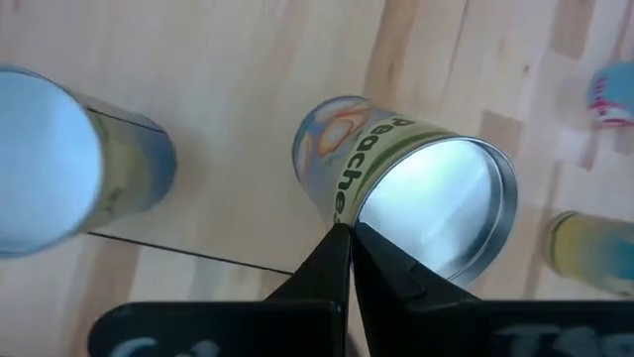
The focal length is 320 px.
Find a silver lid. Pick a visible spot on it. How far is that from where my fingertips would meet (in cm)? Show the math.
Where the fingertips would meet: pixel (349, 238), depth ~ 11.0 cm
Silver lid: pixel (52, 160), depth ~ 11.5 cm
Ahead = object depth - fingertip depth = 11.5 - 11.0 = 0.5 cm
Right of the fingertips ~ -10.7 cm
Down from the fingertips ~ -2.7 cm
Total distance = sqrt(ahead**2 + right**2 + down**2) = sqrt(0.5**2 + (-10.7)**2 + (-2.7)**2) = 11.0 cm
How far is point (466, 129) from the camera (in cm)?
29.6
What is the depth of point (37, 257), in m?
0.240
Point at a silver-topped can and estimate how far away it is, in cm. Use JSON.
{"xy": [379, 150], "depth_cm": 12.1}
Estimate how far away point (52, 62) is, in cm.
23.2
